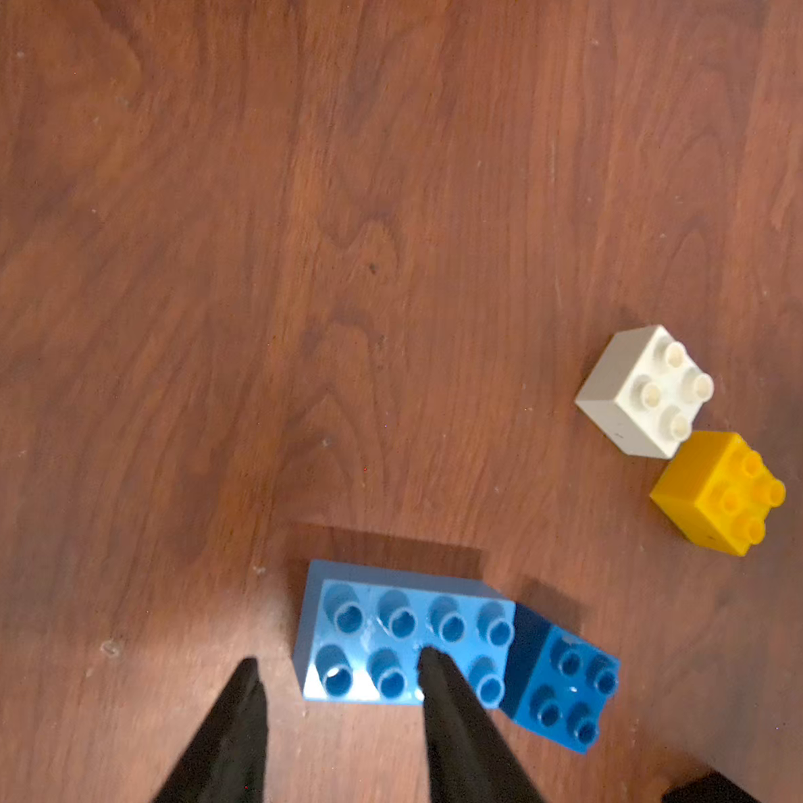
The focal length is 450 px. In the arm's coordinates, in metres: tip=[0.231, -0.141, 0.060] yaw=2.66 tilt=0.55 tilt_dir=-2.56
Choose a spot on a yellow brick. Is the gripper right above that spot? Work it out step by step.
Yellow brick: at (716, 491)
Where the gripper would land: (322, 600)
Offset right in the image ≈ 0.141 m
Offset up in the image ≈ 0.022 m
Image right, in the arm's axes = (cos(yaw), sin(yaw)) = (cos(2.66), sin(2.66)) = (-0.886, 0.463)
Image up, in the arm's axes = (-sin(yaw), cos(yaw)) = (-0.463, -0.886)
Move = offset right * image right + offset up * image up = 0.141 * (-0.886, 0.463) + 0.022 * (-0.463, -0.886) = (-0.135, 0.046) m
New position = tip + move = (0.231, -0.141) + (-0.135, 0.046) = (0.096, -0.095) m
Distance to move = sqrt((-0.135)^2 + 0.046^2) = 0.143 m
Lined up (within 0.02 m)? 0.143 >= 0.02, so no
